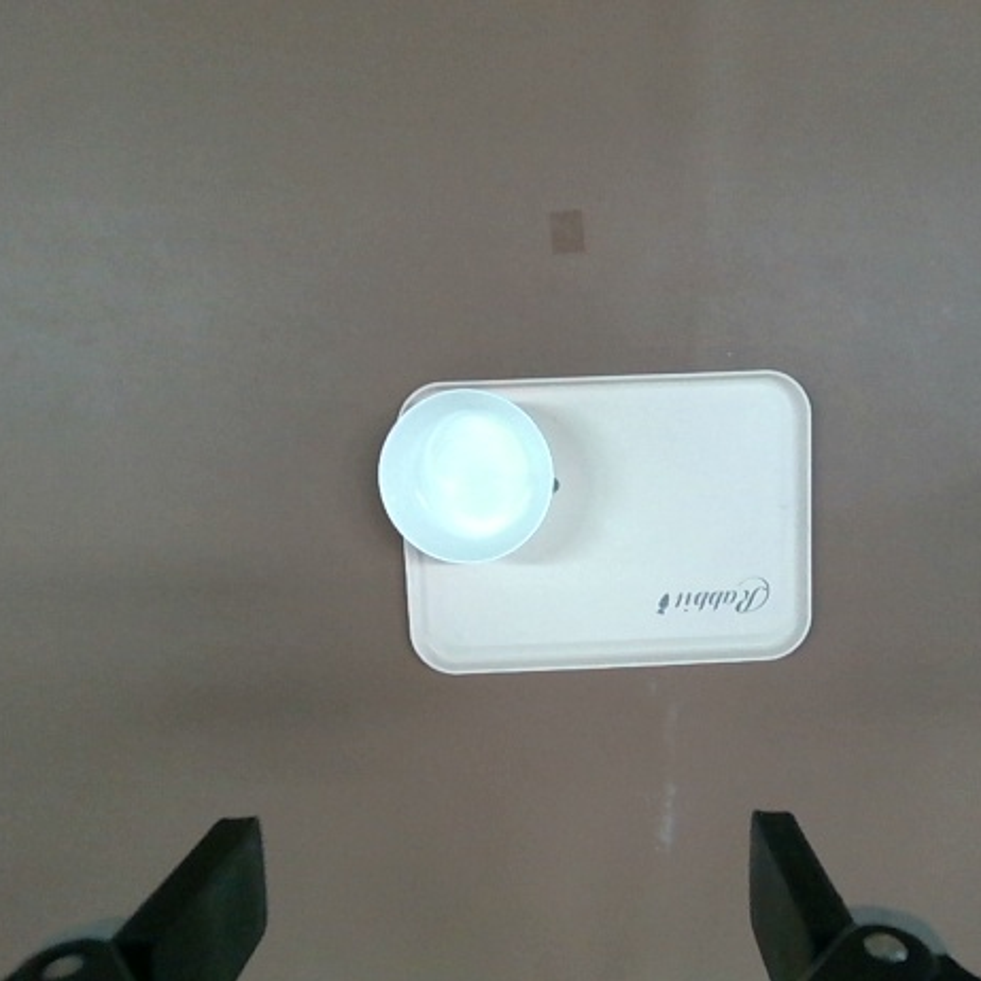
Question: does the bowl @ <466, 474> fall within 23 cm of gripper tips
Yes or no?
Answer: No.

